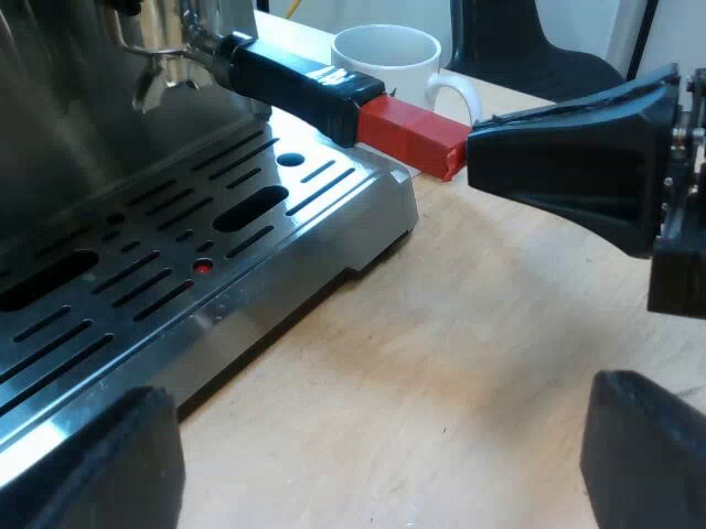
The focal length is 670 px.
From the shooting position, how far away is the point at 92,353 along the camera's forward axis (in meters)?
0.307

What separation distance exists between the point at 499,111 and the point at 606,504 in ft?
1.814

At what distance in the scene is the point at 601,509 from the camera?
11.4 centimetres

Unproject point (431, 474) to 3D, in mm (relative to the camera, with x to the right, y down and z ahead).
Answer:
(34, 94, 327)

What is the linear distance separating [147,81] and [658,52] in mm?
1124

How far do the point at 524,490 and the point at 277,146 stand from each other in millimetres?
266

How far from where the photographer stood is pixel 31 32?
12.83 inches

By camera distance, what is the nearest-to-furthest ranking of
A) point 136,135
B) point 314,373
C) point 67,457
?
point 67,457, point 314,373, point 136,135

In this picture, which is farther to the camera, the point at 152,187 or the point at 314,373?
the point at 152,187

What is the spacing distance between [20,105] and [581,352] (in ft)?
1.083

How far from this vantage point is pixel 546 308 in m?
0.420

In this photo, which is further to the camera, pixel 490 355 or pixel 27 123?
pixel 490 355

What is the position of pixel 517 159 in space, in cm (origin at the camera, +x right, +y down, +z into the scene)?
(5.7, -4.5, 24.5)

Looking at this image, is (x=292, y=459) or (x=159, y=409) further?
(x=292, y=459)

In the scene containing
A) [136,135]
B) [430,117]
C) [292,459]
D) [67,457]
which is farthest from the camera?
[136,135]

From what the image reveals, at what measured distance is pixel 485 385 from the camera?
371 millimetres

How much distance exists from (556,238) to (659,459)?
0.399 metres

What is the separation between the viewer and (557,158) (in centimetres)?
23.8

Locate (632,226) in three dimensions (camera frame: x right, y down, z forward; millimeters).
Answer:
(94, -19, 235)

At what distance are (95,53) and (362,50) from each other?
0.220m

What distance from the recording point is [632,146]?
0.220 m

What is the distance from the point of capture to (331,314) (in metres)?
0.409

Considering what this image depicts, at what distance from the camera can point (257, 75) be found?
302 millimetres
